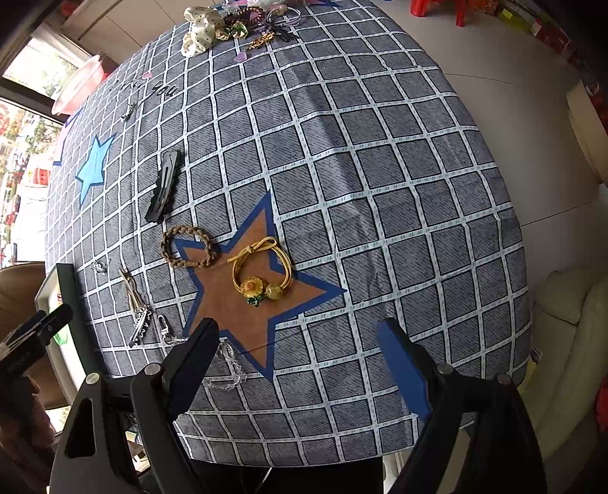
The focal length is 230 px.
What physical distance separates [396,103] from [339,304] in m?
0.20

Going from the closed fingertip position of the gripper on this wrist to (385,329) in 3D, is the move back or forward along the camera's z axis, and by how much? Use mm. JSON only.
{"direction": "back", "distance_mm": 25}

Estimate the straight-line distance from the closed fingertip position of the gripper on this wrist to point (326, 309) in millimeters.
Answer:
57

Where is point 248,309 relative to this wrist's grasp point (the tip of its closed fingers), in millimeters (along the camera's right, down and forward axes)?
(-43, 7, 65)

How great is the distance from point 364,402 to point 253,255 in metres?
0.17

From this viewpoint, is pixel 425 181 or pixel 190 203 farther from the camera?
pixel 190 203

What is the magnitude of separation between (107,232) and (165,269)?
126mm

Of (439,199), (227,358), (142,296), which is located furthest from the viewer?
(142,296)

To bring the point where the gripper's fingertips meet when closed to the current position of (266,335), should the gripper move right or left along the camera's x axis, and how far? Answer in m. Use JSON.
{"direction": "left", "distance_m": 0.028}

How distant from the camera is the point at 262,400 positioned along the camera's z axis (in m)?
0.19

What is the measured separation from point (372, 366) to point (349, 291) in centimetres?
6.9

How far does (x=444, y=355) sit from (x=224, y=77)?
0.37 m

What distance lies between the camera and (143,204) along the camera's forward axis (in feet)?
0.71

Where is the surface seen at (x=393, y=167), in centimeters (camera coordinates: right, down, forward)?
(8.1, -7.8, 17.6)

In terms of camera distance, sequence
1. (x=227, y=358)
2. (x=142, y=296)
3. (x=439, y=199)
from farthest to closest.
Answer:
(x=142, y=296), (x=227, y=358), (x=439, y=199)

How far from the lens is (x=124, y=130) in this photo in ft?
0.77

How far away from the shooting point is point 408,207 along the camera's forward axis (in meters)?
0.17

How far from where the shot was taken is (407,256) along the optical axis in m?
0.17

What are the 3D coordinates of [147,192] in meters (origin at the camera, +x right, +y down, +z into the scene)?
(-0.171, -0.076, 0.217)

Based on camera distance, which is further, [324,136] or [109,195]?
[109,195]

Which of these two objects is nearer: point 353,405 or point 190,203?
point 353,405

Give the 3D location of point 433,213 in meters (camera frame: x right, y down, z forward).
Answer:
(0.113, -0.038, 0.169)

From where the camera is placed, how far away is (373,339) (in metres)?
0.17

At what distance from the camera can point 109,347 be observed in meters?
0.23

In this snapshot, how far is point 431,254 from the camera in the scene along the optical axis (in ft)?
0.55

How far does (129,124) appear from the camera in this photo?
9.15 inches

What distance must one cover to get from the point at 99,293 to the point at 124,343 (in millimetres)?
79
